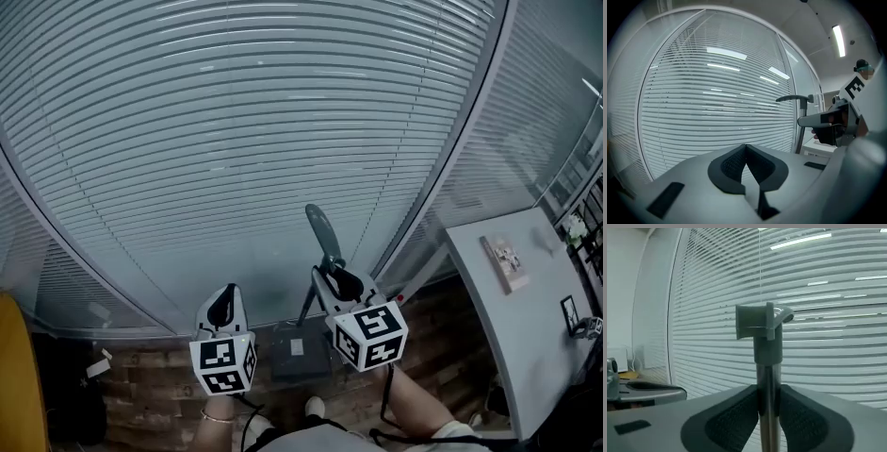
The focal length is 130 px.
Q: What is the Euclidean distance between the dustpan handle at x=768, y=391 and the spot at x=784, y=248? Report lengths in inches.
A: 13.2 in
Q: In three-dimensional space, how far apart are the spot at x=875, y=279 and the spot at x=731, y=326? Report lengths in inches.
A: 15.3 in
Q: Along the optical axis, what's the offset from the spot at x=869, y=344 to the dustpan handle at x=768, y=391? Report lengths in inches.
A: -3.4 in
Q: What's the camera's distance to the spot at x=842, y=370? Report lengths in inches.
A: 8.7 in
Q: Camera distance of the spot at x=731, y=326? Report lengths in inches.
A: 14.9 in
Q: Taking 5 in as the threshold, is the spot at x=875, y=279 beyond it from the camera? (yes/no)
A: Yes
